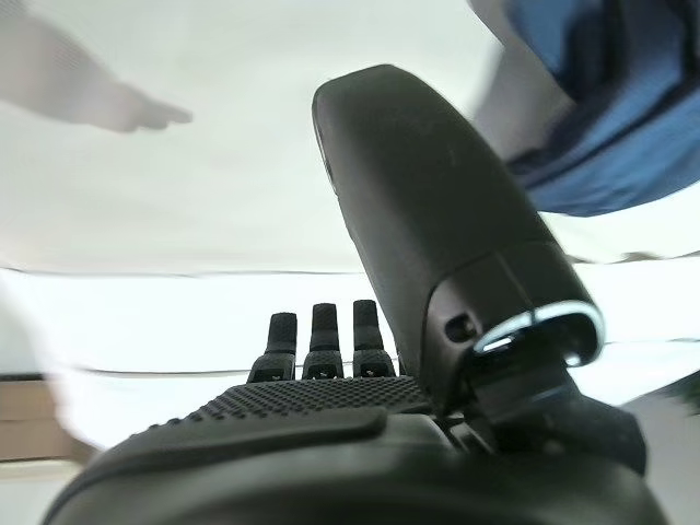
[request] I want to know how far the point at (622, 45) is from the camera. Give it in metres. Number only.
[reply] 0.241
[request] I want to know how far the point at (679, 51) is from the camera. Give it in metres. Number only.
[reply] 0.236
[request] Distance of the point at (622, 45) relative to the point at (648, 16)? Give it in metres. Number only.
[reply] 0.021
